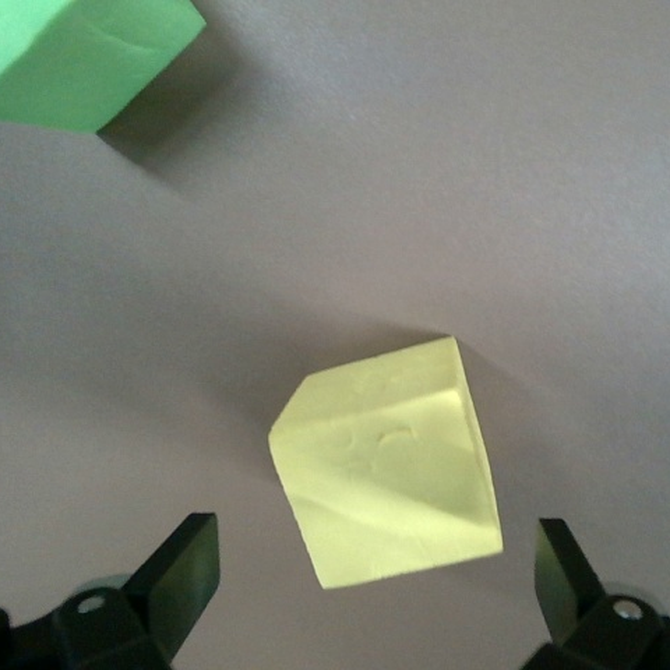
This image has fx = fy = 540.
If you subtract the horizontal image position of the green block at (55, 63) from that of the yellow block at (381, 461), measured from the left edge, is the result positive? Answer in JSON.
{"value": "yes"}

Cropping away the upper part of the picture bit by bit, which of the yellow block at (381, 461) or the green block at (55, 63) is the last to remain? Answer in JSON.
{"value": "the yellow block"}

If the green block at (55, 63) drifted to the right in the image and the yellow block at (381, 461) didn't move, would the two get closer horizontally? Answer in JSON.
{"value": "yes"}

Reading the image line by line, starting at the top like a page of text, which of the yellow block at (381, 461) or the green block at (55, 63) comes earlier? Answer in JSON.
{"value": "the green block"}

